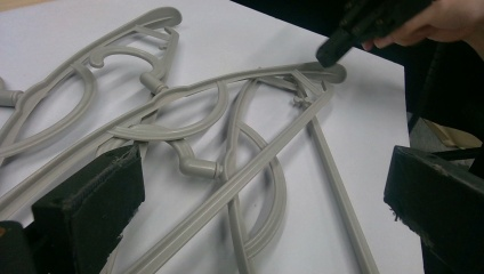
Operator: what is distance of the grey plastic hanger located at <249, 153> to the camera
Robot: 21.8cm
